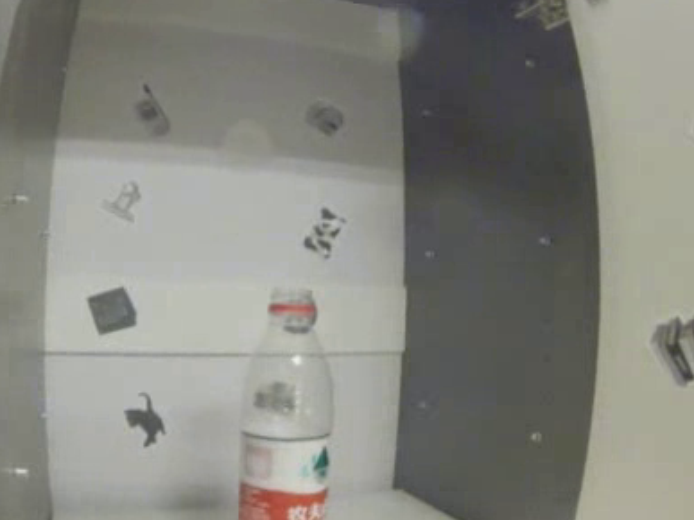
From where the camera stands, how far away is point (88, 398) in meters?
0.483

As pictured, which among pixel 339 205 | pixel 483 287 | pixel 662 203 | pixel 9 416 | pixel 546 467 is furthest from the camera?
pixel 339 205

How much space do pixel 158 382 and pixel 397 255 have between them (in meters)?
0.301

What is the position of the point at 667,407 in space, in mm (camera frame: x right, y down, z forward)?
(195, 92, 292)

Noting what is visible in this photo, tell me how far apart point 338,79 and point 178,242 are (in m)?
0.285

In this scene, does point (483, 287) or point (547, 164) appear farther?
point (483, 287)

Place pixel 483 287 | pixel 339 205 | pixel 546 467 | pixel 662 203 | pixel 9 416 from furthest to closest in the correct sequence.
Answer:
1. pixel 339 205
2. pixel 483 287
3. pixel 546 467
4. pixel 662 203
5. pixel 9 416

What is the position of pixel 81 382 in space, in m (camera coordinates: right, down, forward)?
(-0.247, 0.128, 0.482)

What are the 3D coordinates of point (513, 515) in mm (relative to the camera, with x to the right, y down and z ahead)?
(145, 233, 416)

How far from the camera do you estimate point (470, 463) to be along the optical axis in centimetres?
48.7

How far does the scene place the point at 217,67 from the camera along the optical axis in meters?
0.577

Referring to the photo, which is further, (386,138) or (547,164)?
(386,138)

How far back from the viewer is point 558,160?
0.414 metres

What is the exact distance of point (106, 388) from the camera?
1.612 feet

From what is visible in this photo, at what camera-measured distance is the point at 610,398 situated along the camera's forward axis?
33.6cm

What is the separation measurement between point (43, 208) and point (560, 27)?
0.450 m

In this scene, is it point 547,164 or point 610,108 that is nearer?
point 610,108

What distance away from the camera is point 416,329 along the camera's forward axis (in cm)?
60.2

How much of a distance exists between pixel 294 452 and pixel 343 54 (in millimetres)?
512

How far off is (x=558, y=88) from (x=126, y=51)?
1.386 feet

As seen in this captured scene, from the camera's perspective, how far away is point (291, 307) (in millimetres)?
388

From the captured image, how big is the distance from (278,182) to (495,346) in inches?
11.39

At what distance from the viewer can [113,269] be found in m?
0.509
